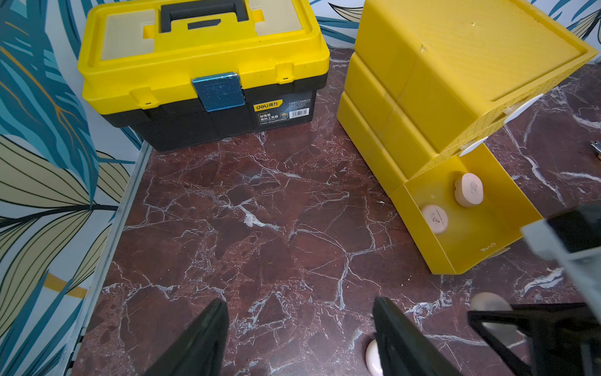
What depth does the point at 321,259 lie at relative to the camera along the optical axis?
0.363 m

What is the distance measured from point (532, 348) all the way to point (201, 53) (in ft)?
1.476

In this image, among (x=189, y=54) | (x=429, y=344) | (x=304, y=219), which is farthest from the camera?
(x=304, y=219)

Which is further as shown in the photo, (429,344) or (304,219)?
(304,219)

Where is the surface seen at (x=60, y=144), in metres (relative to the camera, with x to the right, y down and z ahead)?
(-0.369, -0.061, 0.322)

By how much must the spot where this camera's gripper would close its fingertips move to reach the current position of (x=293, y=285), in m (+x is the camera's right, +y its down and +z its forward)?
(-0.012, 0.102, 0.251)

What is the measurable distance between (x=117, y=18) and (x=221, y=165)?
25.0cm

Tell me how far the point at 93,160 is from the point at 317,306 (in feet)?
1.500

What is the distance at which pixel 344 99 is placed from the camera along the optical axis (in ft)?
1.334

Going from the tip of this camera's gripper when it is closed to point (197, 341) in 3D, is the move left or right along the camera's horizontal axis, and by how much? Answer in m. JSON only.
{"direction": "left", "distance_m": 0.034}

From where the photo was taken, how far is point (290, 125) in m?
0.464

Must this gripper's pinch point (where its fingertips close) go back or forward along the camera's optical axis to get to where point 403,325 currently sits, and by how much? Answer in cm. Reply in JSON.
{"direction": "back", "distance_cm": 2.1}

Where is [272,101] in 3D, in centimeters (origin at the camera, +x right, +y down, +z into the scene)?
(-5.0, -14.5, 38.2)

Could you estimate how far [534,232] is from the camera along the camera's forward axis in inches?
7.52

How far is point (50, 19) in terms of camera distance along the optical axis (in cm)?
30.4

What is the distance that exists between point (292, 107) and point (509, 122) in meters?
0.505

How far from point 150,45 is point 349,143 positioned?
36.7 centimetres

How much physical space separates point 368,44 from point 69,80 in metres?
0.464

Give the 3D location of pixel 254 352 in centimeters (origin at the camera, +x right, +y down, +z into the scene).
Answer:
(-6.8, 23.0, 31.1)

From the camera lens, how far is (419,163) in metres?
0.294

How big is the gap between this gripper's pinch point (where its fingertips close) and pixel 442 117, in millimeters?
249

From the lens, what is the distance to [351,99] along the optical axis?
0.388 m

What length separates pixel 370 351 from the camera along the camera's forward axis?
0.300m

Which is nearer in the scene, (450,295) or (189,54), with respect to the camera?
(189,54)

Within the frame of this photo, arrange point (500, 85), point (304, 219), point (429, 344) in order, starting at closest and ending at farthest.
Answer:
point (429, 344), point (500, 85), point (304, 219)

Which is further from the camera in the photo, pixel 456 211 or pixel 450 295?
pixel 456 211

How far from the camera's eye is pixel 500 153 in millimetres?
455
